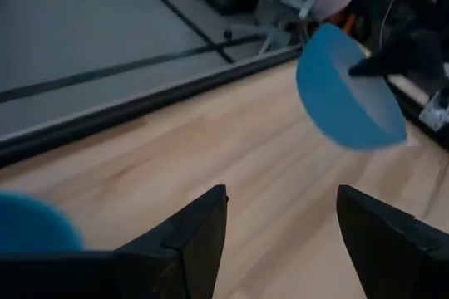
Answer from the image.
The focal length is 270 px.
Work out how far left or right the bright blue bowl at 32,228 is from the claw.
left 19.0 cm
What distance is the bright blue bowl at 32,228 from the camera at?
roughly 20.9 cm
